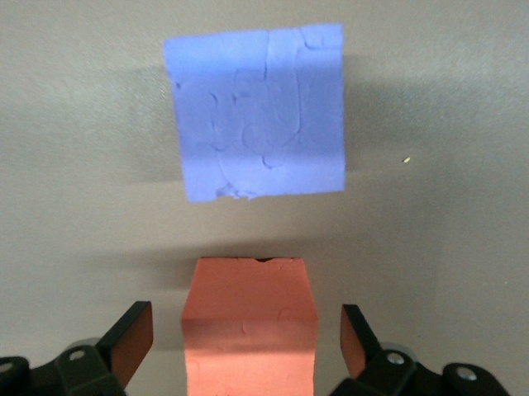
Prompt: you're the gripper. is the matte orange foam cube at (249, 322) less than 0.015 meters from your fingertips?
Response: no

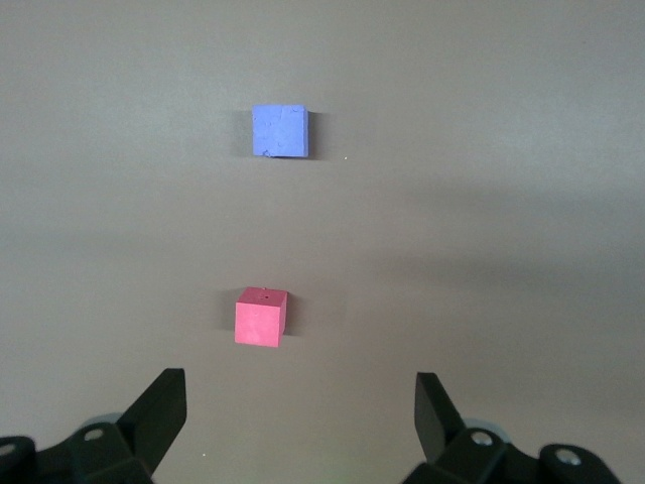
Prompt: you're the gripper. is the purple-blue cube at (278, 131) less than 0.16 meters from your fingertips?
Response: no

